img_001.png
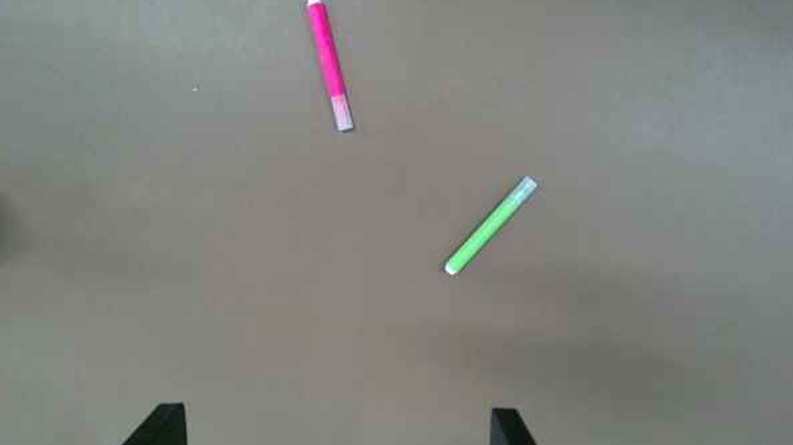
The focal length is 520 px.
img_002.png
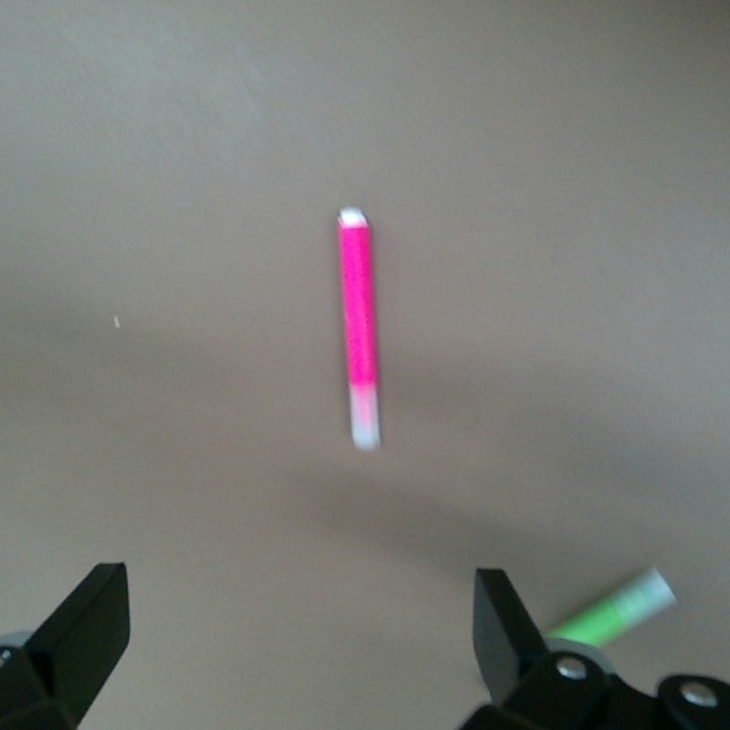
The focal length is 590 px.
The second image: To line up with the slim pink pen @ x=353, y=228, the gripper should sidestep right.
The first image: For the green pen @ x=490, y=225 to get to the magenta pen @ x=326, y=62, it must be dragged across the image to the left.
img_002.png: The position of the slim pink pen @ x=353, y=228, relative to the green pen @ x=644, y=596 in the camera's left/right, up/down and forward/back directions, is 176 mm to the left, 214 mm up and 31 mm back.
